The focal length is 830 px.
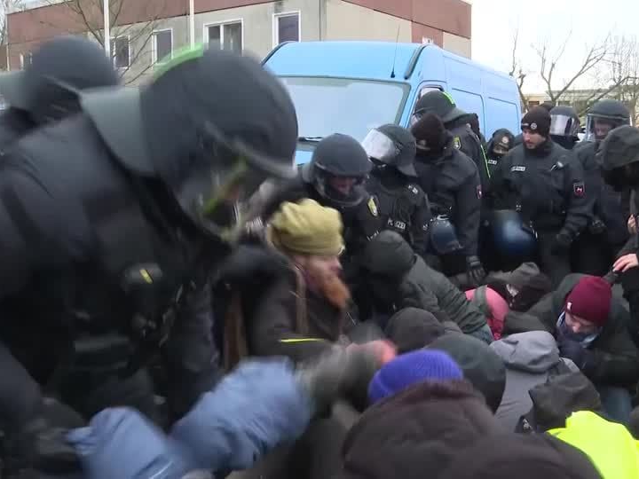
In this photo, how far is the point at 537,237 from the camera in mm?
5785

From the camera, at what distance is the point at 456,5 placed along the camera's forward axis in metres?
28.2

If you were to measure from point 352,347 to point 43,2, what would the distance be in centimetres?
2597

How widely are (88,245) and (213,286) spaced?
95 centimetres

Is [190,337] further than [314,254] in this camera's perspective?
No

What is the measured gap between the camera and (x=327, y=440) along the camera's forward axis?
232 centimetres

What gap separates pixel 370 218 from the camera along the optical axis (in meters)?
3.85

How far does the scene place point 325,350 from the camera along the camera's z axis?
226 cm

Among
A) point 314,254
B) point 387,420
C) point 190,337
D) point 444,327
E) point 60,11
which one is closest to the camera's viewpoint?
point 387,420

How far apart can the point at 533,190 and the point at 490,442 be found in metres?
4.73

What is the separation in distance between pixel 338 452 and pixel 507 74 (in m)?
8.22

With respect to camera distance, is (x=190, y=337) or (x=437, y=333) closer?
(x=190, y=337)

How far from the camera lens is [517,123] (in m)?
9.56

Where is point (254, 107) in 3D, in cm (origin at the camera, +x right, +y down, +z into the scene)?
(-11, -23, 145)

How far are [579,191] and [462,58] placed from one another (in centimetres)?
285

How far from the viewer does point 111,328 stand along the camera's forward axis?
1617 millimetres

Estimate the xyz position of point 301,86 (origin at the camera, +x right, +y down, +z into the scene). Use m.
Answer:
(-0.15, -1.22, 6.63)

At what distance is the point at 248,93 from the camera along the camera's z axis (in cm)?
146

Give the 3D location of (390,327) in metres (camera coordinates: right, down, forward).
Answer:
(0.28, 0.35, 3.31)

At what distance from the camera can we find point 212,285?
7.55 feet

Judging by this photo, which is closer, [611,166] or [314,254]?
[314,254]

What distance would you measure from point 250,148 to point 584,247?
4.82 m

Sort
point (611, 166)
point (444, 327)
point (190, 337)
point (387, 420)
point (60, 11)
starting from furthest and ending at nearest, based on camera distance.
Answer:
point (60, 11), point (611, 166), point (444, 327), point (190, 337), point (387, 420)
